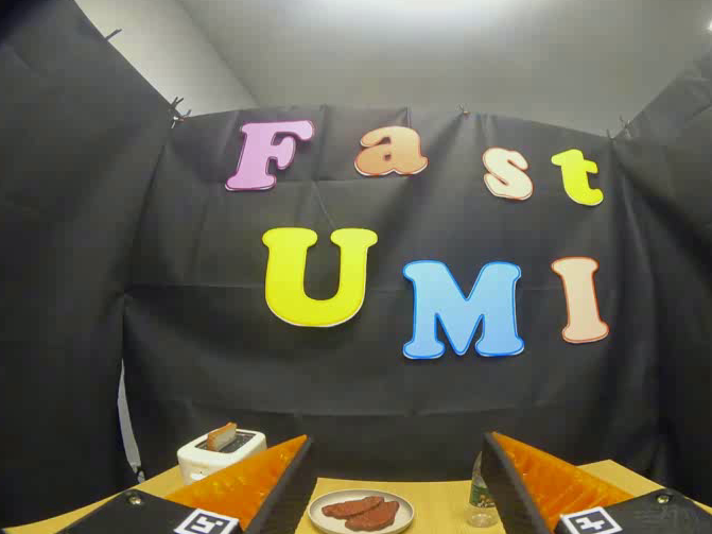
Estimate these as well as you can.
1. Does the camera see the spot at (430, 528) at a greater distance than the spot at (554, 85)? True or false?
false
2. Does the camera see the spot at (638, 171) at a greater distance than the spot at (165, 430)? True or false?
true
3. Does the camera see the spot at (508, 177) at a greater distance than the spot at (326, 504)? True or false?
true
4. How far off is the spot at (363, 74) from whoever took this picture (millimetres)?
1941 millimeters
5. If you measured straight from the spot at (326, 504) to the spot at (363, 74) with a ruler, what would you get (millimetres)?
2423 millimeters
